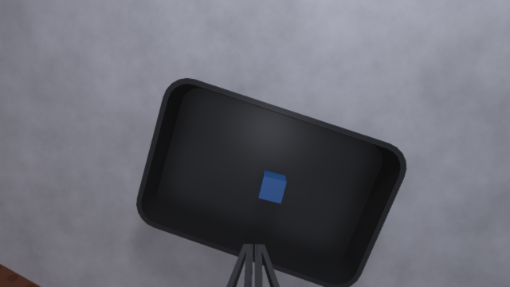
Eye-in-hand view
Input: How far must the end effector travel sideways and vertically to aim directly at the spot at (82, 131)? Reply in plain English.
Output: Adjust 20.9cm left and 0.3cm up.
Input: For the tray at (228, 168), what's the left/right correction for the gripper? Reply in plain English.
Output: Close to 3.2cm left.
Input: In the gripper's frame, what is the left/right and up/down move toward the spot at (336, 265)? Reply in plain English.
Output: Roughly 9.4cm right and 13.6cm down.
Input: How much space is there between your fingertips and the cube? Reply in plain English.
Output: The gap is 12.1cm.
Input: How far are the pincers' tips from the spot at (505, 225)? Reply in plain English.
Output: 31.3cm from the fingertips.
